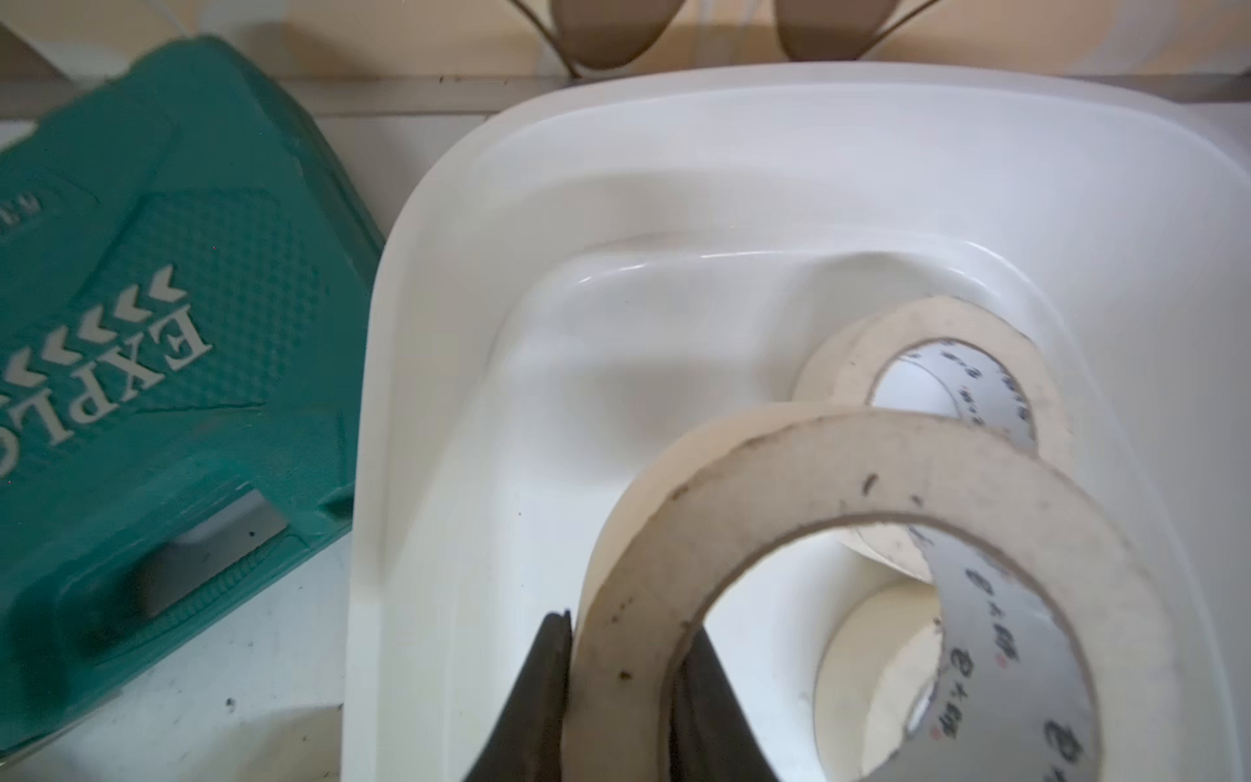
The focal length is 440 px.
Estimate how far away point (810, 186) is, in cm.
20.2
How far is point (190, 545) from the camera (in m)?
0.20
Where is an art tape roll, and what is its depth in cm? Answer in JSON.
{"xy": [984, 490], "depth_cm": 6.8}
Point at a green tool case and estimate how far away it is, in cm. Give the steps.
Pixel: (193, 240)
Opposite edges: (190, 40), (190, 637)
Size in pixels = 637 − 40 = 597 px
True size ≈ 21.7 cm
Distance = focal length × true size ÷ size in pixels = 440 × 21.7 ÷ 597 = 16.0 cm
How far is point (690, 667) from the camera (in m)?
0.07
